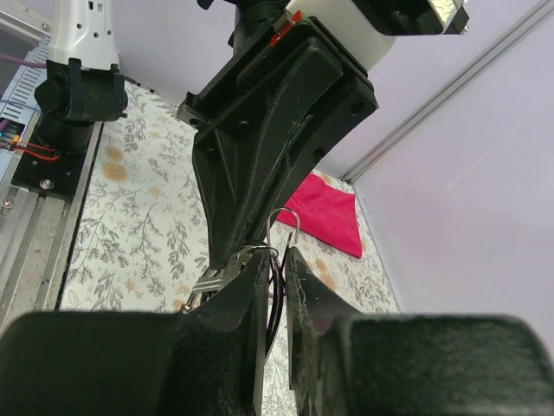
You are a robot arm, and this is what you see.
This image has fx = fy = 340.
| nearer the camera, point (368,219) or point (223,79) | point (223,79) |
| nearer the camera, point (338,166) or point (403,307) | point (403,307) |
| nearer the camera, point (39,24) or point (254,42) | point (254,42) |
